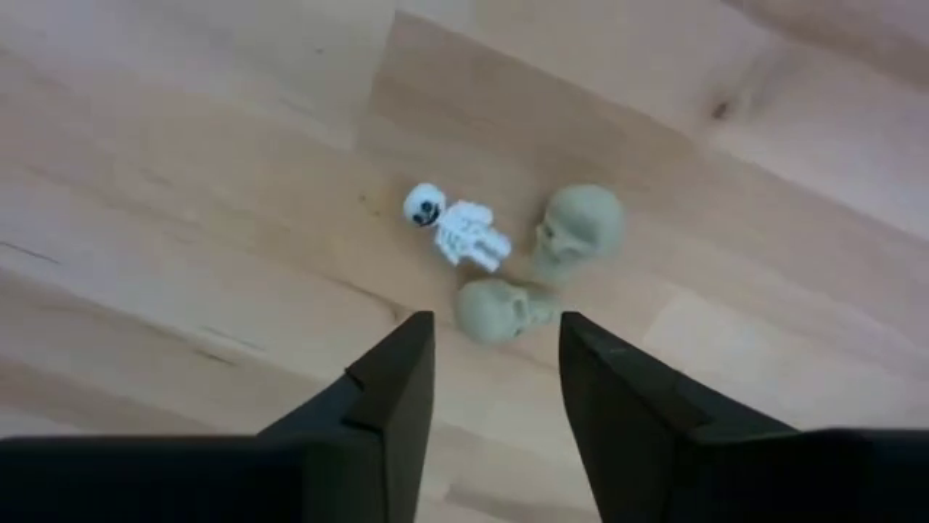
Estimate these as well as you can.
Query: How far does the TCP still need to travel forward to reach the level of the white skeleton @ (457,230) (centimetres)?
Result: 4.0 cm
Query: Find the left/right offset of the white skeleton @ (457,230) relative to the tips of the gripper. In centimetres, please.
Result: Left 1.2 cm
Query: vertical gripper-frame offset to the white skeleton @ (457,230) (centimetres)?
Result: Up 1.4 cm
